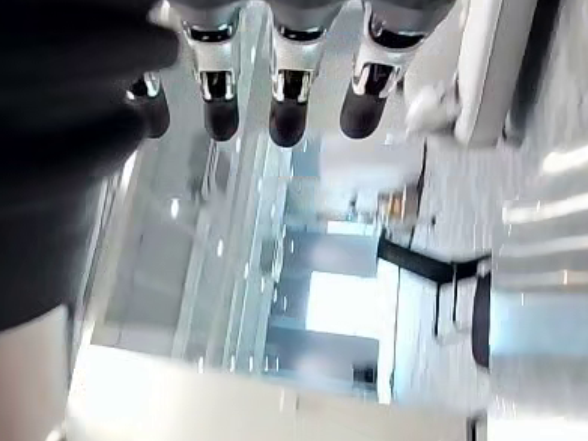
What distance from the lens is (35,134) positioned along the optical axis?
4.9 centimetres

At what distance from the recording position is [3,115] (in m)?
0.046

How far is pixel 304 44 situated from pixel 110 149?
101mm

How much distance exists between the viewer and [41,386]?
6.7 centimetres

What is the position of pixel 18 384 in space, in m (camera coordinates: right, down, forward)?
(-0.042, 0.025, 0.064)

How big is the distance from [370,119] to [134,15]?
14.1cm

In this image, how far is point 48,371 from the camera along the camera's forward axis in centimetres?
6.7

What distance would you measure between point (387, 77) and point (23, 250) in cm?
13.2

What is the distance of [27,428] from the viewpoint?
6.8 centimetres

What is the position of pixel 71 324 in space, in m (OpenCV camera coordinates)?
(-0.036, 0.017, 0.070)

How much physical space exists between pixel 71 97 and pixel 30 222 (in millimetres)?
17

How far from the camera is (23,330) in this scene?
0.061 metres

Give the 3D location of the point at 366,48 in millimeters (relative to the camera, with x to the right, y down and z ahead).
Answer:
(21, -53, 145)

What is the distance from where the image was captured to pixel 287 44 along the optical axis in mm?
145

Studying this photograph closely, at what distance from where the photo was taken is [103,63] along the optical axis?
5.0 cm

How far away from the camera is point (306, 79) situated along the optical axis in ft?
0.548
